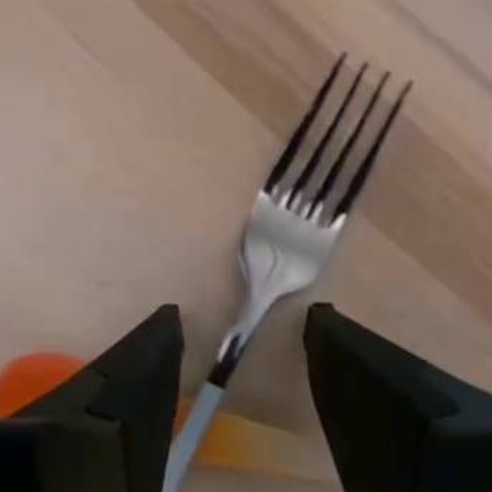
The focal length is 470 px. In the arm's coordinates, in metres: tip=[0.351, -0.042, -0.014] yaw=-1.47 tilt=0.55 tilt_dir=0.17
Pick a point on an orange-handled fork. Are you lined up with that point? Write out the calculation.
Orange-handled fork: at (281, 253)
Spot straight below the gripper: (248, 321)
Offset right in the picture ~ 0.009 m
Offset up in the picture ~ 0.016 m
Picture right, in the arm's axes = (cos(yaw), sin(yaw)) = (cos(-1.47), sin(-1.47)) = (0.101, -0.995)
Picture up, in the arm's axes = (-sin(yaw), cos(yaw)) = (0.995, 0.101)
Move = offset right * picture right + offset up * picture up = 0.009 * (0.101, -0.995) + 0.016 * (0.995, 0.101) = (0.017, -0.007) m
New position = tip + move = (0.351, -0.042) + (0.017, -0.007) = (0.368, -0.049) m
Distance to move = sqrt(0.017**2 + (-0.007)**2) = 0.018 m
Lined up (within 0.02 m)? 0.018 < 0.02, so yes
